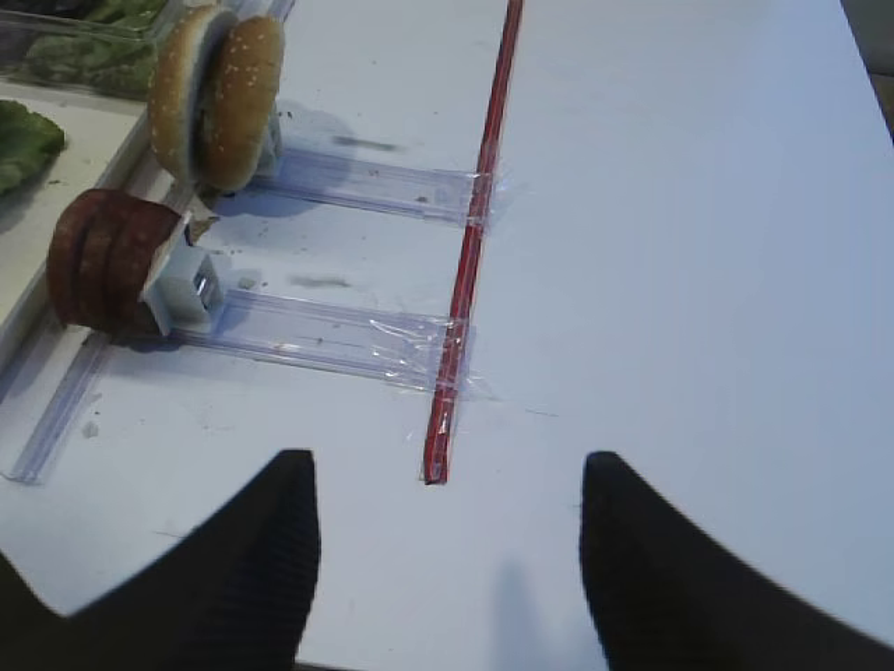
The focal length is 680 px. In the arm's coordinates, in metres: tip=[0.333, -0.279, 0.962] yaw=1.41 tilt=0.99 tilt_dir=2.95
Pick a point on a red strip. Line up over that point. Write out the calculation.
Red strip: at (436, 464)
Where the gripper would land: (426, 660)
Offset right in the picture: about 0.003 m
Offset up in the picture: about 0.077 m
Picture right, in the arm's axes = (cos(yaw), sin(yaw)) = (cos(1.41), sin(1.41)) = (0.160, 0.987)
Picture up, in the arm's axes = (-sin(yaw), cos(yaw)) = (-0.987, 0.160)
Move = offset right * picture right + offset up * picture up = 0.003 * (0.160, 0.987) + 0.077 * (-0.987, 0.160) = (-0.076, 0.015) m
Target = tip + move = (0.333, -0.279) + (-0.076, 0.015) = (0.257, -0.264) m
Length of the move = sqrt((-0.076)^2 + 0.015^2) = 0.077 m
Lined up before the move (within 0.02 m)? 0.077 >= 0.02, so no
